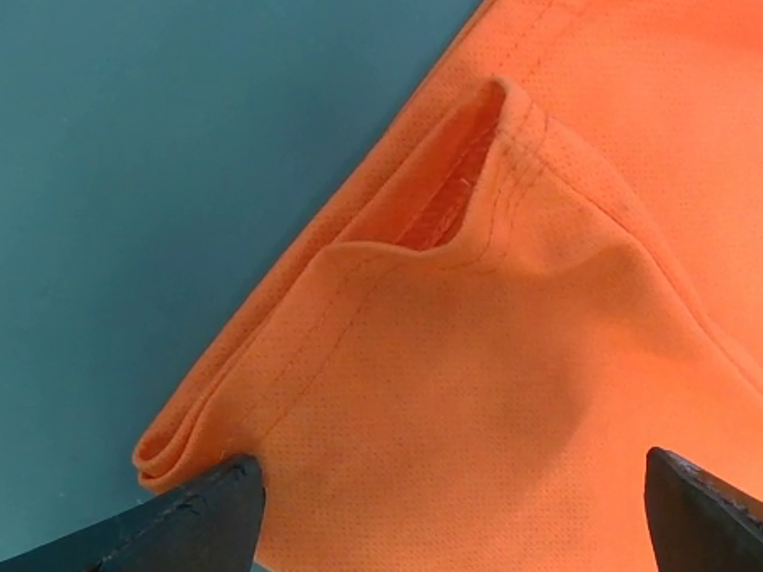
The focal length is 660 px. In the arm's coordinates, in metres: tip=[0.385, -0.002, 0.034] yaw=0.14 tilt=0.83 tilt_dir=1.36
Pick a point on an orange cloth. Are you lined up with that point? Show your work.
Orange cloth: pixel (686, 234)
Where the gripper would land if lowered straight down: (430, 457)
Gap right in the picture: about 0.071 m
Gap up in the picture: about 0.056 m
Picture right, in the arm's axes = (cos(yaw), sin(yaw)) = (cos(0.14), sin(0.14)) = (0.990, 0.140)
Picture up, in the arm's axes = (-sin(yaw), cos(yaw)) = (-0.140, 0.990)
Move = gap right * picture right + gap up * picture up = 0.071 * (0.990, 0.140) + 0.056 * (-0.140, 0.990) = (0.062, 0.065) m
Goal = tip + move = (0.385, -0.002) + (0.062, 0.065) = (0.447, 0.063) m
Length of the move = sqrt(0.062^2 + 0.065^2) = 0.090 m
Lined up (within 0.02 m)? 0.090 >= 0.02, so no
